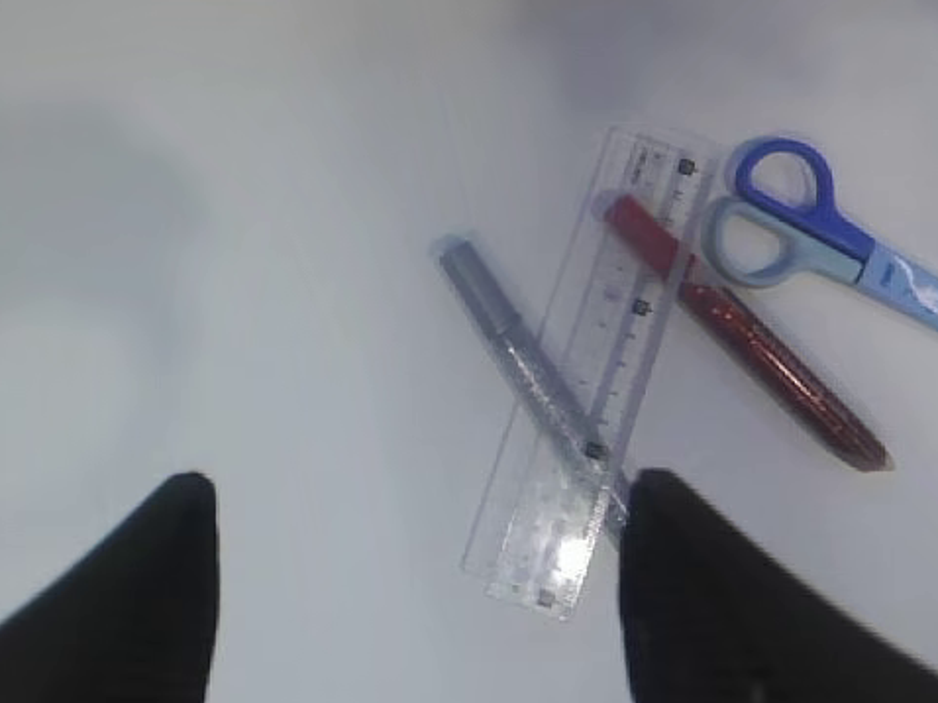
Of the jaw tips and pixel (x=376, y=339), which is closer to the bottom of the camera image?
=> the jaw tips
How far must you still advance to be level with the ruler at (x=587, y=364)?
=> 0.195 m
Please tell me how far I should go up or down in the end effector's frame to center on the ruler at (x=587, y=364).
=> 0.070 m down
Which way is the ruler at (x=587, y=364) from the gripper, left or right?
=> right
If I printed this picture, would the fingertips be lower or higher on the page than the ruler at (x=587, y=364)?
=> lower
